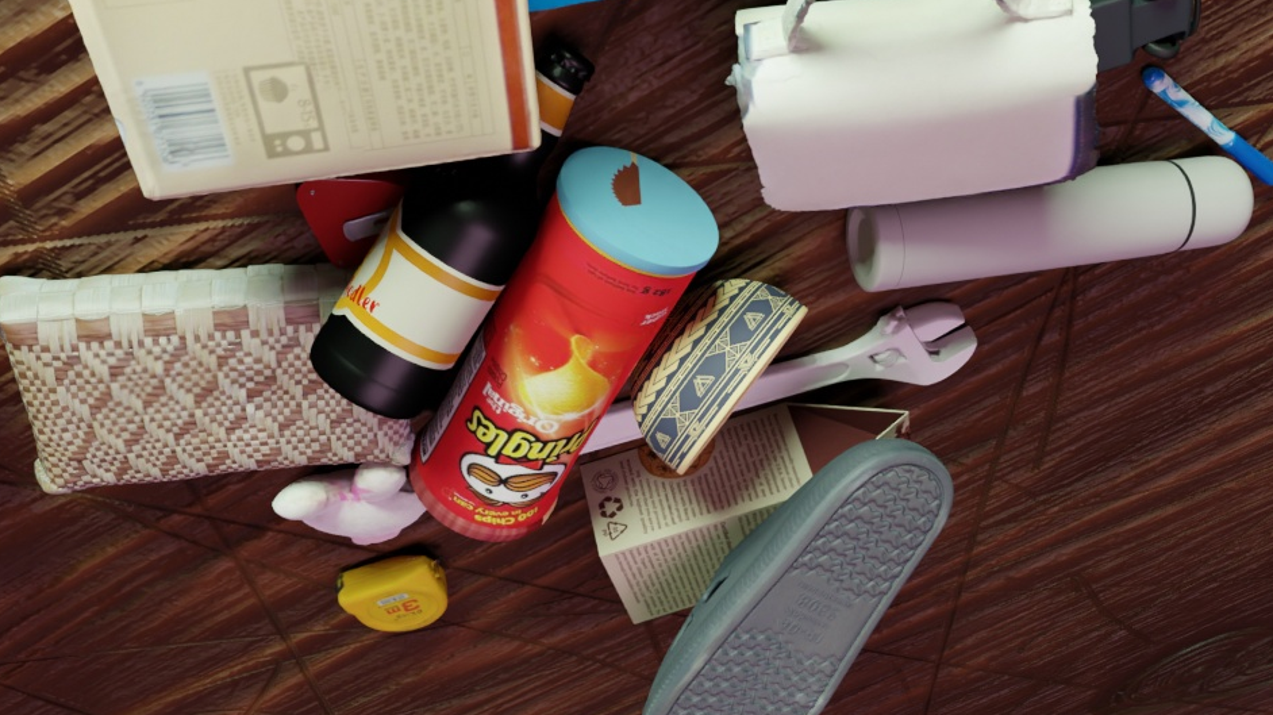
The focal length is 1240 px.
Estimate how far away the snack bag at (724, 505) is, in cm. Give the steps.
Opposite edges: (591, 530), (906, 432)
Physical size parallel to the image plane ≈ 21.4 cm
Size in pixels = sqrt((906 - 591)^2 + (530 - 432)^2) = 330 px
Distance from the camera = focal length * physical size / size in pixels = 1240 * 21.4 / 330 = 80.4 cm
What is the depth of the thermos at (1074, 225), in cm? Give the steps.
Opposite edges: (846, 248), (1254, 194)
Physical size parallel to the image plane ≈ 22.4 cm
Size in pixels = sqrt((1254 - 846)^2 + (248 - 194)^2) = 412 px
Distance from the camera = focal length * physical size / size in pixels = 1240 * 22.4 / 412 = 67.4 cm
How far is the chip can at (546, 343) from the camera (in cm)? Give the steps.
Opposite edges: (665, 167), (440, 522)
Physical size parallel to the image plane ≈ 21.6 cm
Size in pixels = sqrt((665 - 440)^2 + (522 - 167)^2) = 420 px
Distance from the camera = focal length * physical size / size in pixels = 1240 * 21.6 / 420 = 63.8 cm
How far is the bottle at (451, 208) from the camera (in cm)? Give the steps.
Opposite edges: (575, 48), (357, 406)
Physical size parallel to the image plane ≈ 18.8 cm
Size in pixels = sqrt((575 - 357)^2 + (406 - 48)^2) = 419 px
Distance from the camera = focal length * physical size / size in pixels = 1240 * 18.8 / 419 = 55.6 cm
